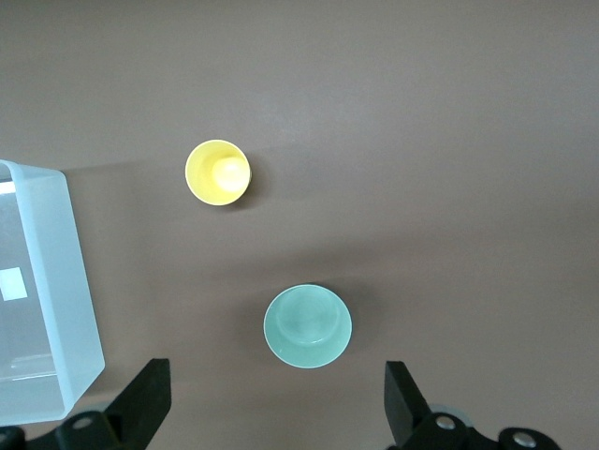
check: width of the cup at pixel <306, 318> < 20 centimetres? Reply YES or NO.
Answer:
YES.
